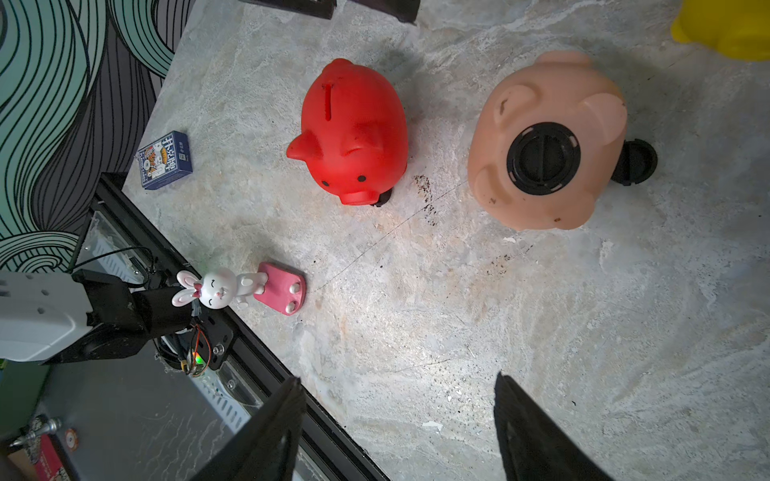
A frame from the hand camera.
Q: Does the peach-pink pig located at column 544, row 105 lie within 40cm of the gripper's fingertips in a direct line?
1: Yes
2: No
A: 1: Yes
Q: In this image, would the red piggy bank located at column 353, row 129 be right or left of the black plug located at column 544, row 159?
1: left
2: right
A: 1: left
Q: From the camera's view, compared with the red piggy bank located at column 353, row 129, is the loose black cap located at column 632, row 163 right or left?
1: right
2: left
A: 1: right
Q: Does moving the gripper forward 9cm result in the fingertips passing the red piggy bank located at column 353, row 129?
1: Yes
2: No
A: 2: No
